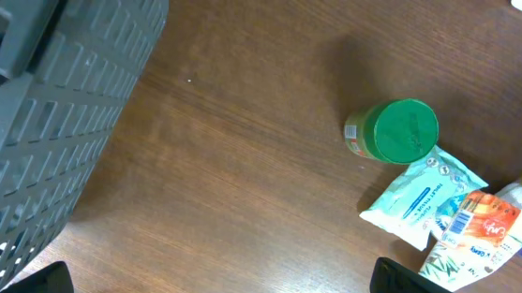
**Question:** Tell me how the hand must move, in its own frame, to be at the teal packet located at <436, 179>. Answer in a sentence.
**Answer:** The TCP reaches the teal packet located at <436, 179> after a tool-frame translation of 9.6 inches to the right, 3.6 inches down and 9.3 inches forward.

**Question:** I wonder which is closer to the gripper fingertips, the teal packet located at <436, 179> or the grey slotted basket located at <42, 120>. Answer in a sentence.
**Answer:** Given the teal packet located at <436, 179> and the grey slotted basket, the closer one to the gripper is the grey slotted basket.

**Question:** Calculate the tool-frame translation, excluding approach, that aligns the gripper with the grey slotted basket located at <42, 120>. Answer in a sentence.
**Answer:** The in-plane displacement from the gripper axis to the grey slotted basket located at <42, 120> amounts to 4.1 inches to the left and 0.8 inches up.

